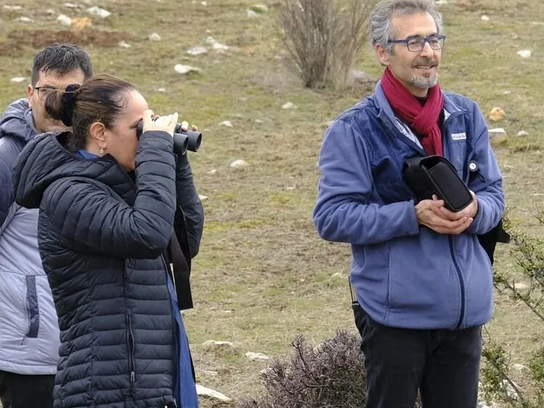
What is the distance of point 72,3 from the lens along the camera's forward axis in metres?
15.1

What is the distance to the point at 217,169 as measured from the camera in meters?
10.8

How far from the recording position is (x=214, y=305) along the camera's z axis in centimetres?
812

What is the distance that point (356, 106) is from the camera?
4435mm

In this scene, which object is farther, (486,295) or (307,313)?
(307,313)

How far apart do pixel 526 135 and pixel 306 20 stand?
2.61 metres

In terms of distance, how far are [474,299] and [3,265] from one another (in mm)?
1561

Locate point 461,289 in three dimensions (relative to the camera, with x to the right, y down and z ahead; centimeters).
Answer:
(59, 27, 427)

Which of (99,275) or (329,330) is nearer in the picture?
(99,275)

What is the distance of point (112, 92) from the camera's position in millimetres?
3898

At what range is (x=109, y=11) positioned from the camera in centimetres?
1480

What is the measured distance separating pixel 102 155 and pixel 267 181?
21.6 ft

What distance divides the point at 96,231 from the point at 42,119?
3.05 feet

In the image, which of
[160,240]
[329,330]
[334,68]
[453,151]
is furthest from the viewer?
[334,68]

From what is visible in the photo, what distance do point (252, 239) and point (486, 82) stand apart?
424 cm

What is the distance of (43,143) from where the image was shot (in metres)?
3.96

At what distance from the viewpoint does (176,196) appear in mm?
3967

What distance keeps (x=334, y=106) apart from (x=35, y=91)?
808 centimetres

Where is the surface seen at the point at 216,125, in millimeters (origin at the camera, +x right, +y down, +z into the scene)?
(-498, -698, 11819)

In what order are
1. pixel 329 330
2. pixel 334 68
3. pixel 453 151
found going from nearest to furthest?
pixel 453 151 < pixel 329 330 < pixel 334 68

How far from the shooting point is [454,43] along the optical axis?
545 inches

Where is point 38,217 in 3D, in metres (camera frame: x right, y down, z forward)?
(-0.79, 0.05, 4.42)

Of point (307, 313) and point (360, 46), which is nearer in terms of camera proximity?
point (307, 313)
